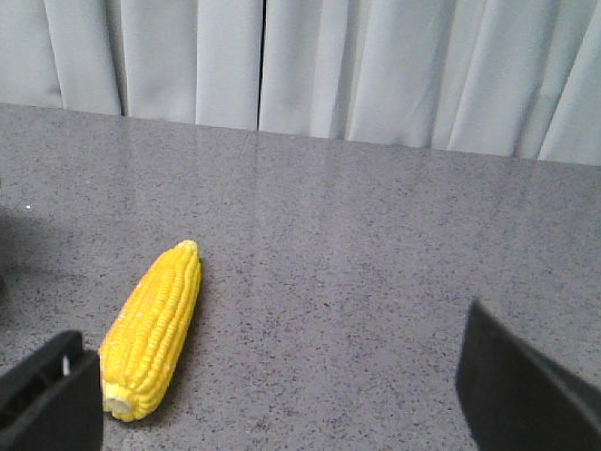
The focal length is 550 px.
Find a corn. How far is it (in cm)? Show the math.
Location: (141, 345)
Edges: (118, 316), (184, 340)
Apparent size = sqrt((184 - 118)^2 + (340 - 316)^2) = 70 px
True size ≈ 4.9 cm
Depth = focal length * true size / apparent size = 550 * 4.9 / 70 = 38.5 cm
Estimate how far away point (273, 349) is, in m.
0.424
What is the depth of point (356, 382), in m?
0.401
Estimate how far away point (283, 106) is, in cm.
76.2
